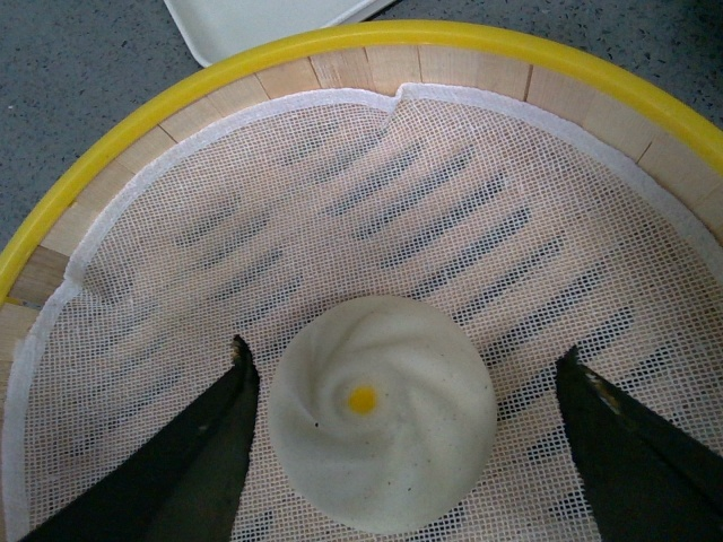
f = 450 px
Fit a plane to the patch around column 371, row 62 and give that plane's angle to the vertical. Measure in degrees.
5

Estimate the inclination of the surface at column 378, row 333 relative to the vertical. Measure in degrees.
63

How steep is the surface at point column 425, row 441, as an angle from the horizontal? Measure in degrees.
34

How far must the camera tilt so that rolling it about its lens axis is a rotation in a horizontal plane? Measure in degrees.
24

